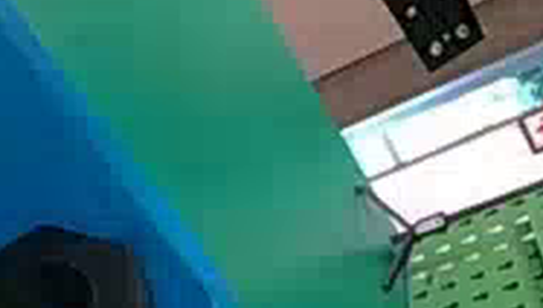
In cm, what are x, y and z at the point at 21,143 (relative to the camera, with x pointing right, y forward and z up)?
(-12.3, 32.4, 0.5)

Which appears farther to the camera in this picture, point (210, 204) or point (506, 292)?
point (506, 292)

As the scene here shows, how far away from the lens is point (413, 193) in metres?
1.572

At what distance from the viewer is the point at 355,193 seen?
1132 millimetres

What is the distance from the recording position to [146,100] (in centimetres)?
61.6

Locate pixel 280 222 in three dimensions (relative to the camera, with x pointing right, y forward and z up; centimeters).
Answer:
(1.3, 77.4, -8.4)

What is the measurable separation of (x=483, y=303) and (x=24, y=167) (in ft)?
2.614

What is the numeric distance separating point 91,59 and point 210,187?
0.586 ft

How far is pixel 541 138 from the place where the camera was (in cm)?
146.0

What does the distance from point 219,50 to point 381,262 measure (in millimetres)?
478

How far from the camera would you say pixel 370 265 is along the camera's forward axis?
1015 mm

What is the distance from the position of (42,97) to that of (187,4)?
544 mm

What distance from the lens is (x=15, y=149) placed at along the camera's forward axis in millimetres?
326

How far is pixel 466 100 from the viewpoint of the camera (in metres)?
3.410

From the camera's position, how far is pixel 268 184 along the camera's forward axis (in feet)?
2.615

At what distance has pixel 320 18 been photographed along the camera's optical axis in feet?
8.459

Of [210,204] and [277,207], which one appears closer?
[210,204]

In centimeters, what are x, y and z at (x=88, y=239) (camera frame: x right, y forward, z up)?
(-9.3, 33.4, -4.4)

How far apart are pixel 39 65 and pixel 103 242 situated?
9.4cm

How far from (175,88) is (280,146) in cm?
24.4

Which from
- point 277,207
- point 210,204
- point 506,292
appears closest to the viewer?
point 210,204

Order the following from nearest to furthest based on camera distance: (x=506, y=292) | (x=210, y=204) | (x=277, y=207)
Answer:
(x=210, y=204), (x=277, y=207), (x=506, y=292)
